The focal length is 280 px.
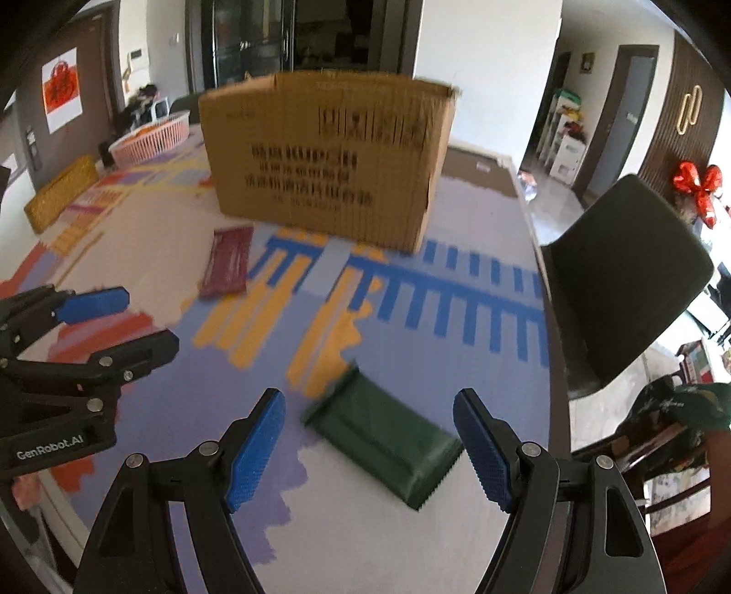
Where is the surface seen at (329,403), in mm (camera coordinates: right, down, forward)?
(-24, 53, 163)

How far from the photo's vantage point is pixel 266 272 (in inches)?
9.43

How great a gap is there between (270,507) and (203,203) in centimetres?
36.3

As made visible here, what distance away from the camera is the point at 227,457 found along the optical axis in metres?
0.068

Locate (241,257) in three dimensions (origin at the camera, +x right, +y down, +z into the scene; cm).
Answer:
(-12.1, -5.4, 24.2)

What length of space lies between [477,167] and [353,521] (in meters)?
0.538

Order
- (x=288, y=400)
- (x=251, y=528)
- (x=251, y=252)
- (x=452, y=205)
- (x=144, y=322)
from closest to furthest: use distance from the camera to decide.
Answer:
1. (x=251, y=528)
2. (x=288, y=400)
3. (x=144, y=322)
4. (x=251, y=252)
5. (x=452, y=205)

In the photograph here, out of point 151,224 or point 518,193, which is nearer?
point 151,224

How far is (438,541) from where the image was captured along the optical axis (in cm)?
12.1

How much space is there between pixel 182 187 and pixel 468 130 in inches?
49.62

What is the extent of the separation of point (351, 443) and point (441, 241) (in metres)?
0.220

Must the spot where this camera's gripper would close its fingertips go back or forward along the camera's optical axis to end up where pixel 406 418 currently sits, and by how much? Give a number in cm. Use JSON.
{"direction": "forward", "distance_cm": 3.0}

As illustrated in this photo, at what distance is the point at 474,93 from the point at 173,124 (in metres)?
1.201

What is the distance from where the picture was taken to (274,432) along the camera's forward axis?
9.7 cm

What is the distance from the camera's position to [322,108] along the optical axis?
167mm

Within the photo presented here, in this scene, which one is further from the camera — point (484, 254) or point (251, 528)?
point (484, 254)

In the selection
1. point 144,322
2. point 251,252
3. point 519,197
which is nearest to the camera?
point 144,322

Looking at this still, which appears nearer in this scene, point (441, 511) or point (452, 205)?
point (441, 511)

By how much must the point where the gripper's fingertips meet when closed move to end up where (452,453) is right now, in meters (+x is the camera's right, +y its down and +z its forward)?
(0.048, 0.046, 0.020)

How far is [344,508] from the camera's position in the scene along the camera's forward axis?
133 mm

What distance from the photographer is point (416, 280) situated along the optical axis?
0.245m

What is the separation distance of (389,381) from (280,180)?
0.658ft

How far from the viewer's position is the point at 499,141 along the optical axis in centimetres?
106.4

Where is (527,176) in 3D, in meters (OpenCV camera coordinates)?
(1.181, -1.036, 1.683)

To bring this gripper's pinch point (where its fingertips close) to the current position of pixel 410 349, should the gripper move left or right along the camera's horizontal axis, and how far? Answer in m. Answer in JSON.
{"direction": "right", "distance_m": 0.029}

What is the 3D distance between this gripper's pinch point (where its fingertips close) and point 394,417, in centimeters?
4.1

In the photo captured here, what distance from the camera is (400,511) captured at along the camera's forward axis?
0.134 metres
